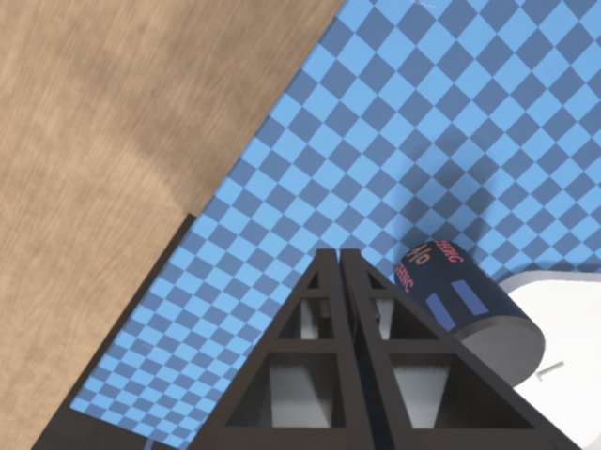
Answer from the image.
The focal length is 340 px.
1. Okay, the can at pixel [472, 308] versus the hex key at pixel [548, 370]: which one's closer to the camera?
can
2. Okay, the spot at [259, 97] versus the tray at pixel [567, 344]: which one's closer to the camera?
tray at pixel [567, 344]
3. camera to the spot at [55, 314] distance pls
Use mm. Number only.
1317
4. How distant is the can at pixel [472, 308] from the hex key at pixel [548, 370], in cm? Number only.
25.5
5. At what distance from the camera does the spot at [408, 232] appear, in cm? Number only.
30.6
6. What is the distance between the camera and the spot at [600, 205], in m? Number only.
0.300
